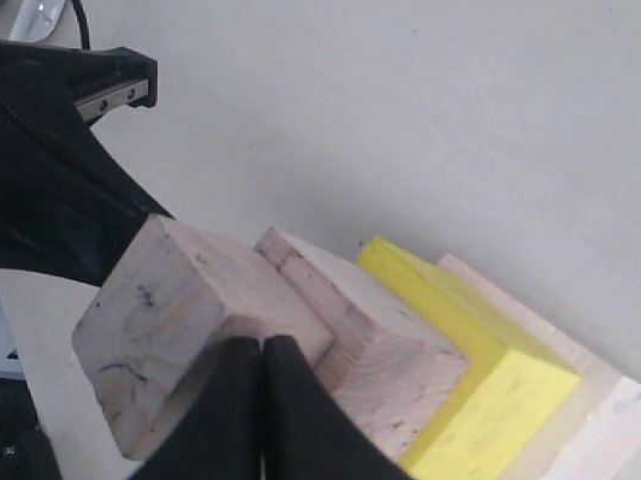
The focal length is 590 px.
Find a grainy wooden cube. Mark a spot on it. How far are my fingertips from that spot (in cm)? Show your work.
Where the fingertips would meet: pixel (261, 383), depth ≈ 12.0 cm
Grainy wooden cube: pixel (188, 288), depth ≈ 12.2 cm
Forward = object depth - fingertip depth = 12.2 - 12.0 = 0.2 cm
Right of the fingertips ≈ -1.5 cm
Down from the fingertips ≈ -1.9 cm
Straight-line distance = sqrt(forward^2 + right^2 + down^2) = sqrt(0.2^2 + (-1.5)^2 + (-1.9)^2) = 2.4 cm
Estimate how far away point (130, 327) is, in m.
0.131
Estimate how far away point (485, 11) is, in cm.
37.4
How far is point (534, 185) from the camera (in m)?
0.317
